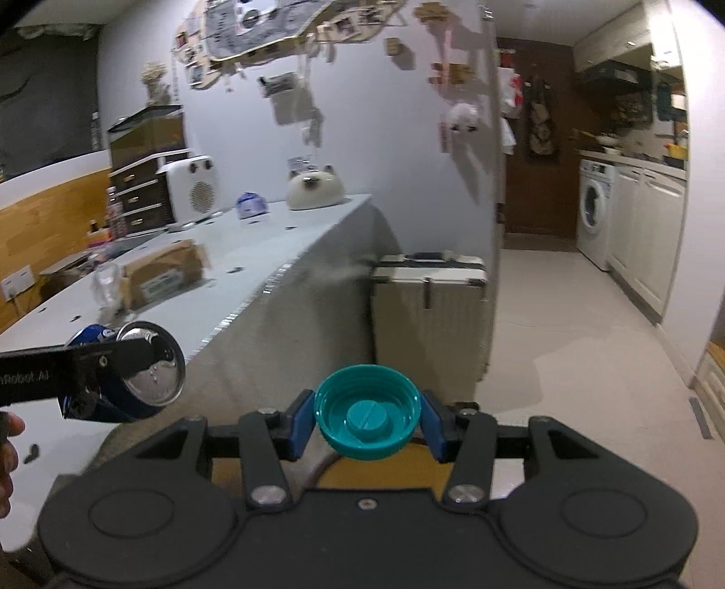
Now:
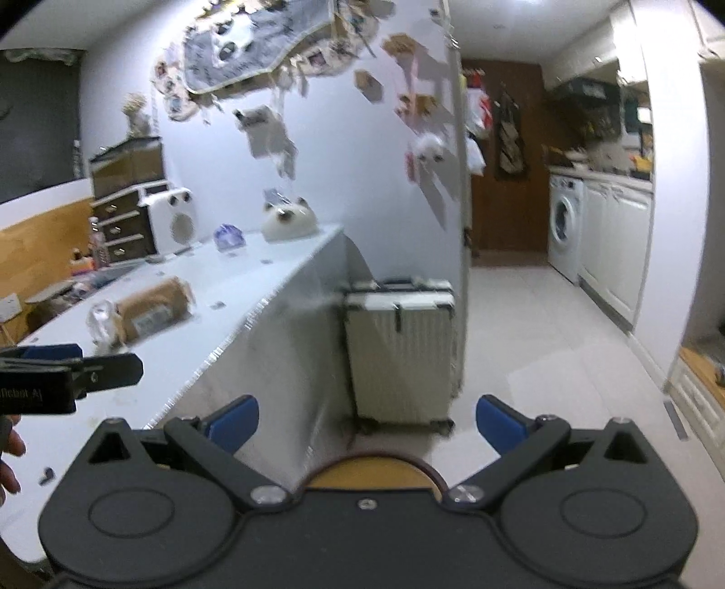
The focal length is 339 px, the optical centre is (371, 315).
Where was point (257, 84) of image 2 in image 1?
[282, 51]
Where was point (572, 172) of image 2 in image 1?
[603, 156]
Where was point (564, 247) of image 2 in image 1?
[594, 233]
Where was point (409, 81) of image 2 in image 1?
[442, 49]
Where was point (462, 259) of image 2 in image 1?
[495, 234]
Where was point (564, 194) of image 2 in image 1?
[595, 179]
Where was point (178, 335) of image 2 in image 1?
[189, 300]
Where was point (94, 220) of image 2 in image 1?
[111, 190]
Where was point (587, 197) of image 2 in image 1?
[618, 182]
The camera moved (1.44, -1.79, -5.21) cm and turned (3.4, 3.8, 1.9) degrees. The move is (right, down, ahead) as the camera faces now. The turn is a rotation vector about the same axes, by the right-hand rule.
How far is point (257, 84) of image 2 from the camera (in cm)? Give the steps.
In image 1: (282, 51)
Lens distortion: too large to triangulate
Depth ≈ 95.3 cm
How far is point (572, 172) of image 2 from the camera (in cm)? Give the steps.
In image 1: (603, 156)
Lens distortion: too large to triangulate
Depth ≈ 209.8 cm
